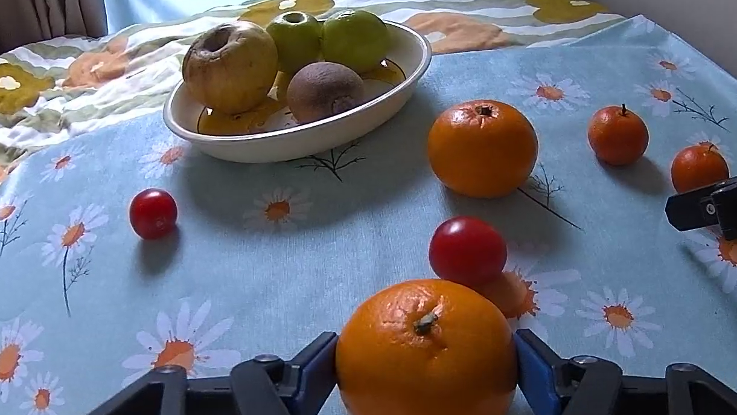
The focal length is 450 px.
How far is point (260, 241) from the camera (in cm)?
22.5
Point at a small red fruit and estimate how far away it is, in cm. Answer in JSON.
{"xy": [154, 211], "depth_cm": 22.0}
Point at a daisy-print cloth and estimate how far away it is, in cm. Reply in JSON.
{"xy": [63, 306], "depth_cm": 19.7}
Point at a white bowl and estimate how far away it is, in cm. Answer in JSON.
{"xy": [408, 47], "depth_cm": 32.4}
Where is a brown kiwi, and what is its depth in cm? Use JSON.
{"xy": [321, 91], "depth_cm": 25.9}
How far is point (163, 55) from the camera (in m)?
0.896
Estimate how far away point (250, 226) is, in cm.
23.3
